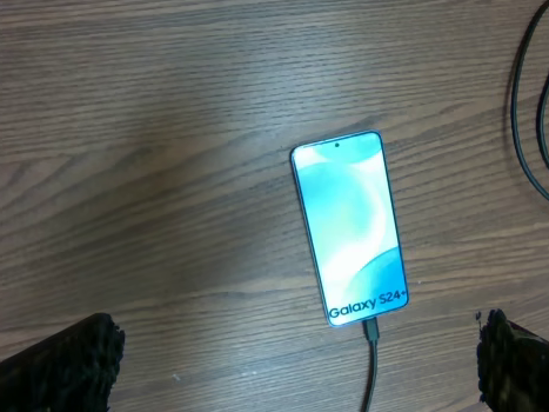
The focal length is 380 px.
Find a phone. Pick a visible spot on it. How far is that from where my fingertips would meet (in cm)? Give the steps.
Where the fingertips would meet: pixel (300, 336), depth ≈ 9.5 cm
Phone: pixel (339, 164), depth ≈ 30.6 cm
Forward = object depth − fingertip depth = 30.6 − 9.5 = 21.1 cm
Right of the fingertips ≈ 2.9 cm
Down from the fingertips ≈ -6.3 cm
Straight-line distance = √(forward² + right² + down²) = √(21.1² + 2.9² + (-6.3)²) = 22.2 cm
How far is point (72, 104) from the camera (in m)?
0.27
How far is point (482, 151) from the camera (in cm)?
33.6
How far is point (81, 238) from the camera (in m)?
0.29
